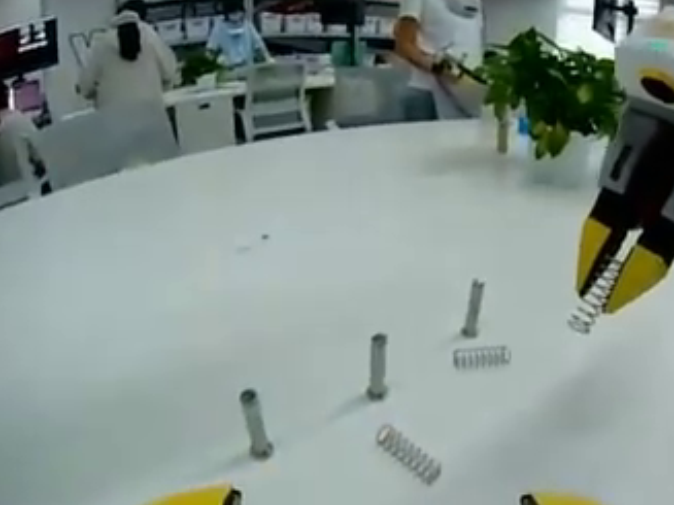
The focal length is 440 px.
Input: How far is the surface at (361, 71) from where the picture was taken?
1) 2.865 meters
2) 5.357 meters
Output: 1
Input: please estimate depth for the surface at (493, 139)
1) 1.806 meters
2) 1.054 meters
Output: 2
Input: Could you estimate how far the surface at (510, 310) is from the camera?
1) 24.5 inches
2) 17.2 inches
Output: 2
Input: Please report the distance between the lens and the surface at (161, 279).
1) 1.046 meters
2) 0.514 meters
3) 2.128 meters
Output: 2
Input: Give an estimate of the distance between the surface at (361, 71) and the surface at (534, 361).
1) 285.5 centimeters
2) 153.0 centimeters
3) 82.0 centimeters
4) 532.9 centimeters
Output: 1
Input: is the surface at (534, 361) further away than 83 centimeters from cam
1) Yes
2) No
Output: 2
